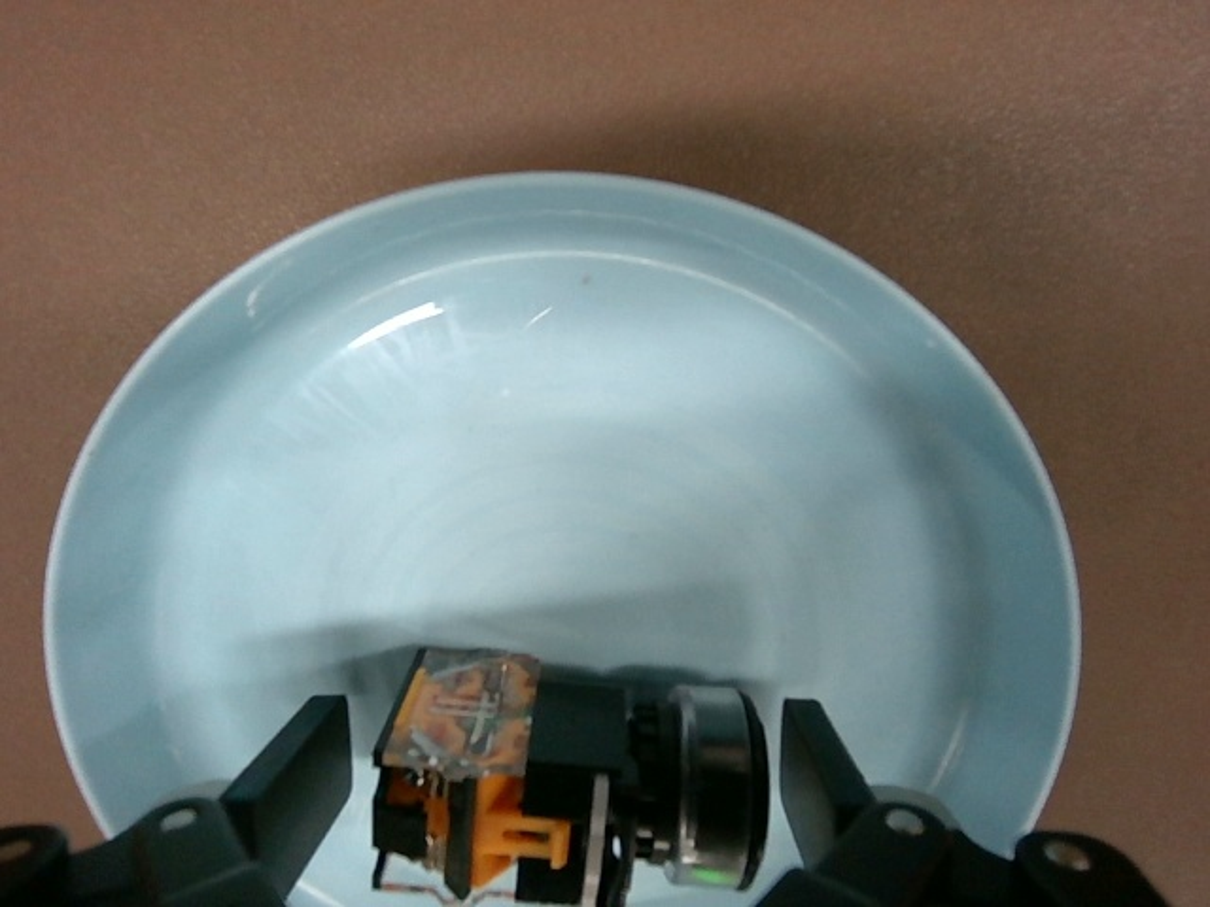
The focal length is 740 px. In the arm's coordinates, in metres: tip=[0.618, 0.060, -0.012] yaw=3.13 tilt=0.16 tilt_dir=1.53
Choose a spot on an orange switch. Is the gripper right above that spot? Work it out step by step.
Orange switch: at (549, 768)
Spot straight below the gripper: (564, 738)
Error right in the image ≈ 0.001 m
Error up in the image ≈ 0.023 m, ignoring height (the point only appears below the landing spot because of the viewpoint)
Image right, in the arm's axes = (cos(yaw), sin(yaw)) = (cos(3.13), sin(3.13)) = (-1.000, 0.012)
Image up, in the arm's axes = (-sin(yaw), cos(yaw)) = (-0.012, -1.000)
Move = error right * image right + error up * image up = 0.001 * (-1.000, 0.012) + 0.023 * (-0.012, -1.000) = (-0.001, -0.023) m
Target = tip + move = (0.618, 0.060) + (-0.001, -0.023) = (0.617, 0.037) m
Length of the move = sqrt((-0.001)^2 + (-0.023)^2) = 0.023 m
Lined up (within 0.02 m)? 0.023 >= 0.02, so no
